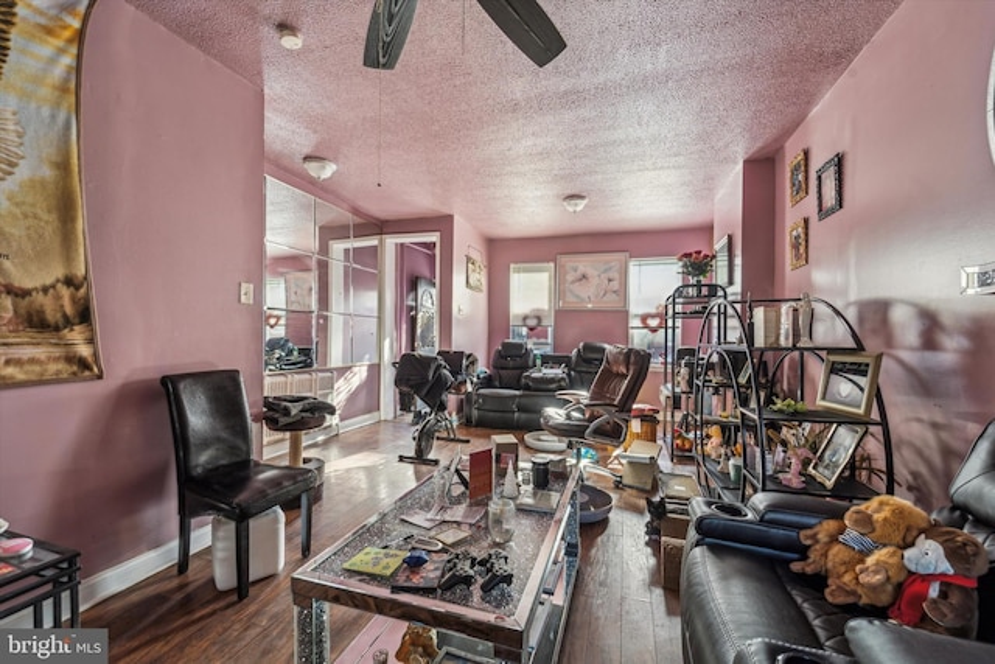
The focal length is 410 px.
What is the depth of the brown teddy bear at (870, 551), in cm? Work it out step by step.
Opposite edges: (889, 495), (833, 604)
Real size ≈ 32.0 cm
Size in pixels = √((889 - 833)² + (604 - 495)²) = 123 px
Depth = focal length × real size / size in pixels = 410 × 32.0 / 123 = 106.7 cm
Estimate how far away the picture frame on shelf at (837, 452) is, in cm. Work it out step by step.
Opposite edges: (863, 426), (825, 488)
Real size ≈ 32.8 cm
Size in pixels = √((863 - 825)² + (488 - 426)²) = 73 px
Depth = focal length × real size / size in pixels = 410 × 32.8 / 73 = 184.2 cm
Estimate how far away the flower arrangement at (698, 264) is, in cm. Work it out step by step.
Opposite edges: (677, 258), (715, 258)
Real size ≈ 33.2 cm
Size in pixels = 715 - 677 = 38 px
Depth = focal length × real size / size in pixels = 410 × 33.2 / 38 = 358.2 cm
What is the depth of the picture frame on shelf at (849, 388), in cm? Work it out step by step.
Opposite edges: (859, 352), (847, 414)
Real size ≈ 28.0 cm
Size in pixels = √((859 - 847)² + (414 - 352)²) = 63 px
Depth = focal length × real size / size in pixels = 410 × 28.0 / 63 = 182.2 cm
